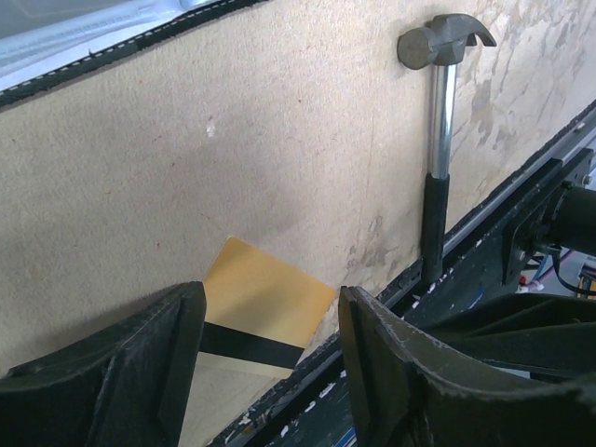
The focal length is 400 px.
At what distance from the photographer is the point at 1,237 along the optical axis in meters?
0.102

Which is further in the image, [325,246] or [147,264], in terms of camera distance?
[325,246]

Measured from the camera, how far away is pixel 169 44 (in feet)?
0.381

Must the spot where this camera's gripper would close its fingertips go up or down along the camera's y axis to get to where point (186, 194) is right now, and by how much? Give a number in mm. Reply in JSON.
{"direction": "up", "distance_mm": 36}

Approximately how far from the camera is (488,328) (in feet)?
0.587

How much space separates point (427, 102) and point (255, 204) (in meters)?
0.120

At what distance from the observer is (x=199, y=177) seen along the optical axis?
13.7 cm

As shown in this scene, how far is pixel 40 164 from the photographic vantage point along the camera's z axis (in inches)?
4.07

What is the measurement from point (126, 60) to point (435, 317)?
284 millimetres

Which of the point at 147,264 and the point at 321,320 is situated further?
the point at 321,320

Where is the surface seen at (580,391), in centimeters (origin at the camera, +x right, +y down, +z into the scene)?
(2.4, 1.4, 3.4)

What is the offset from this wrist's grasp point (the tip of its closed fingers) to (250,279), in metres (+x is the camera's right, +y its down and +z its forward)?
(-0.010, -0.002, 0.022)

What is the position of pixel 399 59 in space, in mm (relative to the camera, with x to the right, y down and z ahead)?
(48, -77, 189)

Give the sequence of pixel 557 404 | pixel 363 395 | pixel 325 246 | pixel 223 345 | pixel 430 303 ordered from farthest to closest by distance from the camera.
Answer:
1. pixel 430 303
2. pixel 325 246
3. pixel 223 345
4. pixel 363 395
5. pixel 557 404

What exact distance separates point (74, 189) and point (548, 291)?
0.545m

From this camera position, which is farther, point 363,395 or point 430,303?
point 430,303

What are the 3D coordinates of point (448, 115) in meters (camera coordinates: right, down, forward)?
(0.081, -0.059, 0.217)

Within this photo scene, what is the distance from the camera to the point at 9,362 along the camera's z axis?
0.114 m

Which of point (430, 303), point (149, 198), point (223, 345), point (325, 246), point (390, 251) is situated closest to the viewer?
point (149, 198)

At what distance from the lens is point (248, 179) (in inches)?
5.98

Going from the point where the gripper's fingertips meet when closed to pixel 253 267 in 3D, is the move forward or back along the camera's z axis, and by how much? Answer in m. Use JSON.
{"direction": "forward", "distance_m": 0.021}

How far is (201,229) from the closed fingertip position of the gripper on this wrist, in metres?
0.034

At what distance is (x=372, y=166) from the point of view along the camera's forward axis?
203 millimetres

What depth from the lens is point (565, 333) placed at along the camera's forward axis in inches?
5.56

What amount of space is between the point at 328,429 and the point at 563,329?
0.167m

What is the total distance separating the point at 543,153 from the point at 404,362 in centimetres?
38.7

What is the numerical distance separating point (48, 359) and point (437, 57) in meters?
0.194
